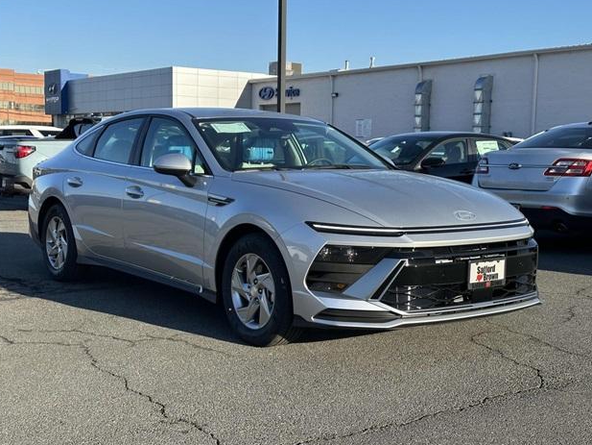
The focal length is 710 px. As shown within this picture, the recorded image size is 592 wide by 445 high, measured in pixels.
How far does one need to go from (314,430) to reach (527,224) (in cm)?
222

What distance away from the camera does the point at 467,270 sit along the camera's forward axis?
13.8ft

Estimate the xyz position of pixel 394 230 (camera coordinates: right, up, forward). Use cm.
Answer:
(58, -4, 411)

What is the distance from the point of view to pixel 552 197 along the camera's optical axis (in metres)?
7.81

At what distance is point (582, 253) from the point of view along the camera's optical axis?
338 inches

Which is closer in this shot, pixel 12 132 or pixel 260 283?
pixel 260 283

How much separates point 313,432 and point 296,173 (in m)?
2.13

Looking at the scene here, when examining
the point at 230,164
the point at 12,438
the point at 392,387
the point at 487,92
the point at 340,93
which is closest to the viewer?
the point at 12,438

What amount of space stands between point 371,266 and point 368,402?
2.61 ft

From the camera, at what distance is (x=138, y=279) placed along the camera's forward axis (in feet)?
22.5

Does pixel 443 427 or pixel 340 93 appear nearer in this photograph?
pixel 443 427

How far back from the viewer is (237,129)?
543 centimetres

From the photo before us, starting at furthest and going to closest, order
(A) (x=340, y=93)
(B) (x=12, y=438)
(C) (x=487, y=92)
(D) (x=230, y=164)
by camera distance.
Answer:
(A) (x=340, y=93) → (C) (x=487, y=92) → (D) (x=230, y=164) → (B) (x=12, y=438)

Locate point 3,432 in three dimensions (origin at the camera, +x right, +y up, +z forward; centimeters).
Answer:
(-137, -99, 330)

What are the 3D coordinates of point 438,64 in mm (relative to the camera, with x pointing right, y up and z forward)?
(6373, 7015, 31463)

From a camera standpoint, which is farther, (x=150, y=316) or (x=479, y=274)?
(x=150, y=316)

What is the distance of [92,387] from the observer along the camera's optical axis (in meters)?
3.89

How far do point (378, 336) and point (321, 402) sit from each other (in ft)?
4.10

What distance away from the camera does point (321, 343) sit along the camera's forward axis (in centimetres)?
467

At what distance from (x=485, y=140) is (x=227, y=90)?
3380 cm

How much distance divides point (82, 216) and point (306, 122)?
216 centimetres

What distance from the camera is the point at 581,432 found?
11.0 ft

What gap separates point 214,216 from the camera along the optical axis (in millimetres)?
4814
